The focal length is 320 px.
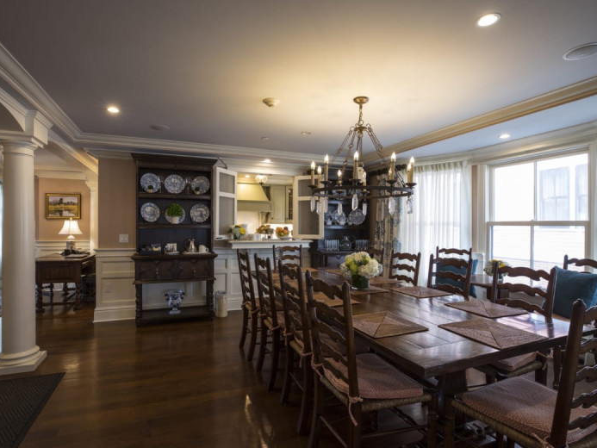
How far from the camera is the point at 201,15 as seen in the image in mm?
1786

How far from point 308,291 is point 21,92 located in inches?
109

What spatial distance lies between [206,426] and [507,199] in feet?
14.7

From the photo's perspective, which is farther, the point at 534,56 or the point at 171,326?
the point at 171,326

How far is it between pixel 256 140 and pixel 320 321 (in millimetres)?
3185

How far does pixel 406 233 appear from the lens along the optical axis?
17.7 ft

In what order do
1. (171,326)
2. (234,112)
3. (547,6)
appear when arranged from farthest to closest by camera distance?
(171,326) > (234,112) > (547,6)

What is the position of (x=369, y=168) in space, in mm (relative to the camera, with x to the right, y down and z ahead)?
(1244, -984, 5797)

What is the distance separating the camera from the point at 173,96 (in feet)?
9.47

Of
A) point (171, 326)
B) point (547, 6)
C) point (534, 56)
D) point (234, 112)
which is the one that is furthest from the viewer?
point (171, 326)

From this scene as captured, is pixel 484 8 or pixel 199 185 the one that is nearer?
pixel 484 8

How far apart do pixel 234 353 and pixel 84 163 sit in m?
4.03

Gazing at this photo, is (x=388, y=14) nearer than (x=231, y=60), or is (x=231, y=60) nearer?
(x=388, y=14)

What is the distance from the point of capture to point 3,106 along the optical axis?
2.48 m

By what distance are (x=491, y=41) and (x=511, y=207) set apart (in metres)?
3.00

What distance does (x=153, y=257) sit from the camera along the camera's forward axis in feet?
14.6

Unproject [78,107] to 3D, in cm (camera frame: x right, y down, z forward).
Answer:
(-215, -114, 309)

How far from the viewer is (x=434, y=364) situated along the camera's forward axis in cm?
149

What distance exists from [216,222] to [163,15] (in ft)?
10.9

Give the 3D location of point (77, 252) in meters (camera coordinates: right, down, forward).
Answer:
(-4.09, 0.53, 5.83)

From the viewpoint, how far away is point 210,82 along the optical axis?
261 centimetres

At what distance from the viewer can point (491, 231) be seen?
464cm

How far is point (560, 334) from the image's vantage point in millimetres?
1864
